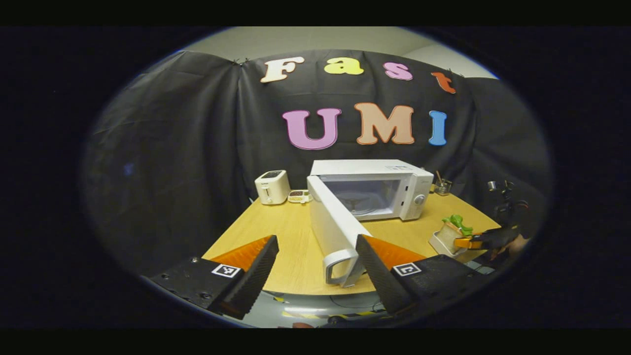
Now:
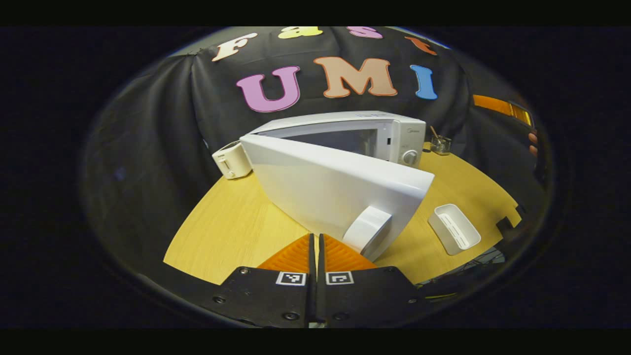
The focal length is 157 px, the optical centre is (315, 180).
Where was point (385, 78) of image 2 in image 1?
[407, 127]
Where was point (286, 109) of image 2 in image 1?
[323, 150]
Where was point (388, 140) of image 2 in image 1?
[406, 187]
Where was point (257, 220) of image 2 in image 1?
[303, 238]
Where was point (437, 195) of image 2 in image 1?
[433, 225]
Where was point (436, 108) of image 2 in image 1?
[443, 152]
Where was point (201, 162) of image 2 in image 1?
[234, 184]
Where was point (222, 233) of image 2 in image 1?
hidden
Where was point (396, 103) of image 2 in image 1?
[411, 150]
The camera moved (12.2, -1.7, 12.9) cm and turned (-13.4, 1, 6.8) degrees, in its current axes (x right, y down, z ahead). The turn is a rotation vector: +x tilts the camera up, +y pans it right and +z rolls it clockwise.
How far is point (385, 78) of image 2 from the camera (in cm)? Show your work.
Match in image 1: (407, 127)
Lens distortion: too large to triangulate
Depth ≈ 50.8 cm
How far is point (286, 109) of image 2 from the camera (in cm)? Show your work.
Match in image 1: (323, 150)
Lens distortion: too large to triangulate
Depth ≈ 61.9 cm
